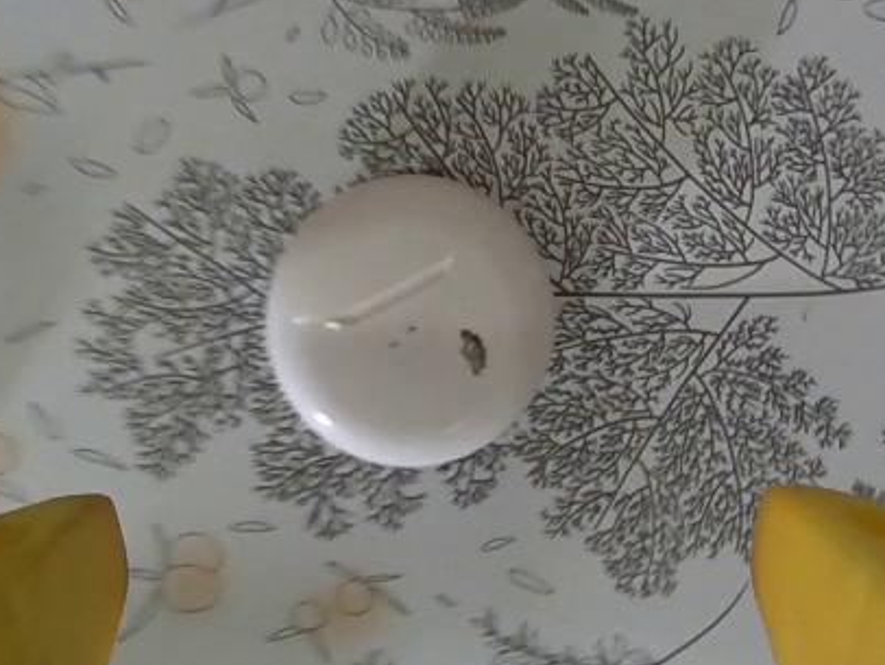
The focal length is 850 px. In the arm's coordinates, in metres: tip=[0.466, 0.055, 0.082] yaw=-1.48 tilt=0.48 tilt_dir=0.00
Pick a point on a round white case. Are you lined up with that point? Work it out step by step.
Round white case: at (413, 347)
Spot straight below the gripper: (423, 437)
Gap right in the image ≈ -0.002 m
Gap up in the image ≈ 0.015 m
Image right, in the arm's axes = (cos(yaw), sin(yaw)) = (cos(-1.48), sin(-1.48)) = (0.091, -0.996)
Image up, in the arm's axes = (-sin(yaw), cos(yaw)) = (0.996, 0.091)
Move = gap right × image right + gap up × image up = -0.002 × (0.091, -0.996) + 0.015 × (0.996, 0.091) = (0.015, 0.003) m
New position = tip + move = (0.466, 0.055) + (0.015, 0.003) = (0.481, 0.058) m
Length of the move = √(0.015² + 0.003²) = 0.015 m
Lined up (within 0.02 m)? 0.015 < 0.02, so yes
